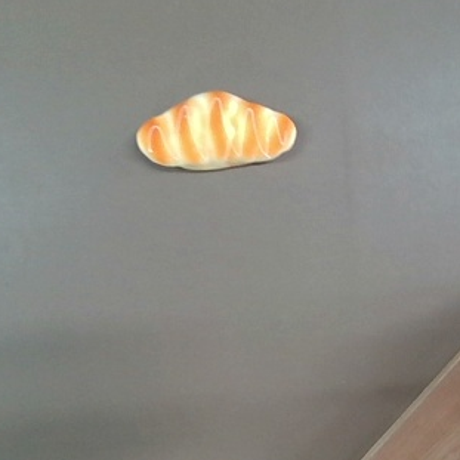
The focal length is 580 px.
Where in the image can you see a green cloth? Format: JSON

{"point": null}

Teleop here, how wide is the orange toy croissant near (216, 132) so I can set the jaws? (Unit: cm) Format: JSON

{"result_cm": 6.2}

